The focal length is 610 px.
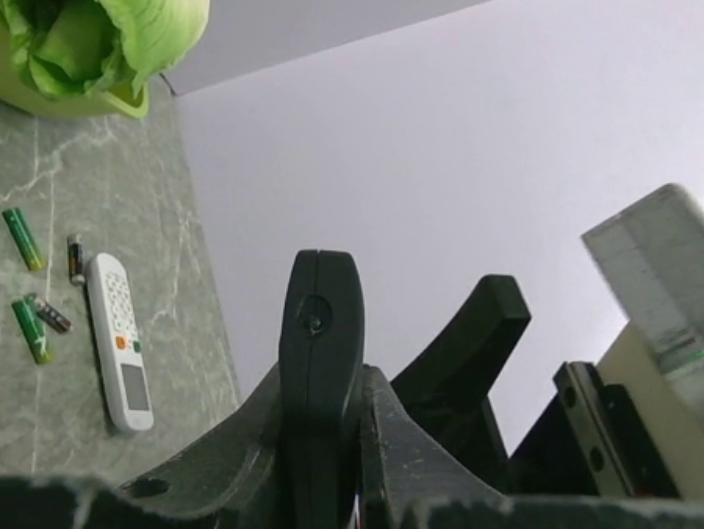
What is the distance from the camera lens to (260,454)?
3.48 inches

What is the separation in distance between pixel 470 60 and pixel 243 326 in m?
0.518

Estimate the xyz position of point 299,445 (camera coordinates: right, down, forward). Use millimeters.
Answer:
(-8, 29, 98)

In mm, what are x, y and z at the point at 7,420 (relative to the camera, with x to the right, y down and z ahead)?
(-200, 90, 349)

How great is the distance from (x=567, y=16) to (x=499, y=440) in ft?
2.913

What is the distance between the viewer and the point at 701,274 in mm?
115

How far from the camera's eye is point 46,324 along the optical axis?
1.373 feet

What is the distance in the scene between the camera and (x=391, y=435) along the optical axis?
0.315 ft

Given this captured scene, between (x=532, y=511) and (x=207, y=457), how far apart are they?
6.3 cm

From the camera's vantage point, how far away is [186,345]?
672 mm

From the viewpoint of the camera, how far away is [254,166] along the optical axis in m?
0.931

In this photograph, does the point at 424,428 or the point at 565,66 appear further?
the point at 565,66

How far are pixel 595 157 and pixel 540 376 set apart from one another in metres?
0.324

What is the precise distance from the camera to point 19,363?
0.377 meters

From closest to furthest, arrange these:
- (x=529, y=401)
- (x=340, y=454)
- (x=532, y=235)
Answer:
(x=340, y=454), (x=529, y=401), (x=532, y=235)

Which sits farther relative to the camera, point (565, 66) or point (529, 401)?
point (565, 66)

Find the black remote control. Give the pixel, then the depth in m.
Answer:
(323, 360), 0.098 m

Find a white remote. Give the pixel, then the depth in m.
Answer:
[119, 341], 0.468 m

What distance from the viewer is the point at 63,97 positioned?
0.339m
